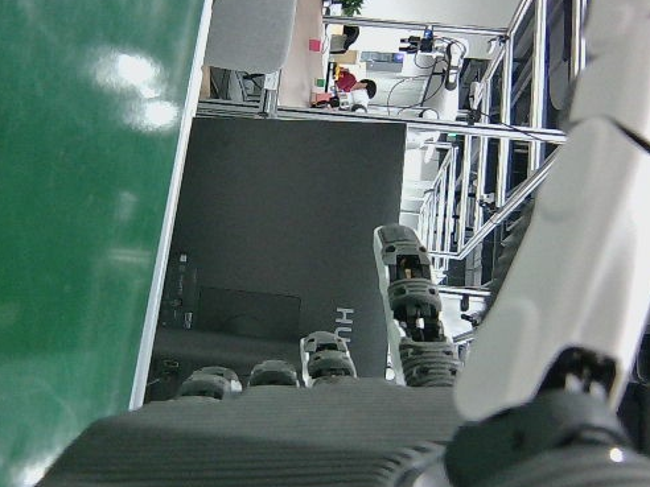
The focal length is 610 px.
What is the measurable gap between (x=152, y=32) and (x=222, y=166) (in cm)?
49.9

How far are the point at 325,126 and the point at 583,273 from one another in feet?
2.173

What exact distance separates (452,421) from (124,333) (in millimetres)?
188

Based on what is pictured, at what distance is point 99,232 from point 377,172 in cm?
51.6

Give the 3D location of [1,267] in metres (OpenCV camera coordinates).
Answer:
(-0.078, 0.006, 0.144)

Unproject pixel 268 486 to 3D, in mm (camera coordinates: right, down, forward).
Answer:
(-7, 30, 76)

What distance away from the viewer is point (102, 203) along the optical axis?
8.04 inches

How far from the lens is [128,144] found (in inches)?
8.81

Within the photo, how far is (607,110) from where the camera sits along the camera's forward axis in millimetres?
73

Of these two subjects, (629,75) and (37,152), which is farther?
(37,152)

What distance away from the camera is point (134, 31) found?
213mm

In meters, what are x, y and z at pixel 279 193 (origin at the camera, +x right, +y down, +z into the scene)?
(-0.053, -0.059, 0.713)

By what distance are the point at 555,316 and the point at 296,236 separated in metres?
0.635

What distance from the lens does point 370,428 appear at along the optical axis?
88 mm

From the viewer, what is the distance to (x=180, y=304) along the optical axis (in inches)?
28.22

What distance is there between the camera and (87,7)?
0.569 feet

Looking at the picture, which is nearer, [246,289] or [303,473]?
[303,473]

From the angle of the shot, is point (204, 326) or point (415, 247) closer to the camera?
point (415, 247)

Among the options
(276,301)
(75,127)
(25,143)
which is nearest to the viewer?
(25,143)

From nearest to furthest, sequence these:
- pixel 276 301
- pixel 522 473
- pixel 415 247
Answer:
pixel 522 473 < pixel 415 247 < pixel 276 301

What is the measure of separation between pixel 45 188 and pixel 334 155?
56.0cm

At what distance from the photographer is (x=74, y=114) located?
17.4cm

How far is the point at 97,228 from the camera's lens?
203mm
